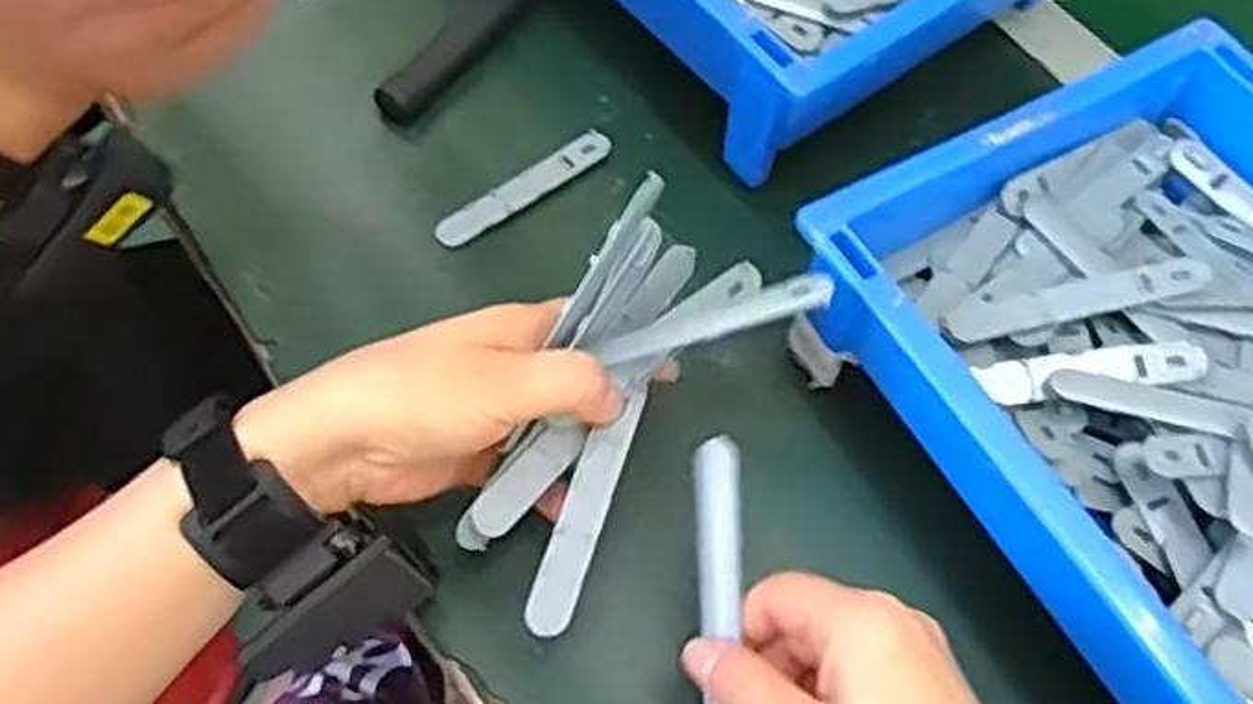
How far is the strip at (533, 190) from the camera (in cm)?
51.0
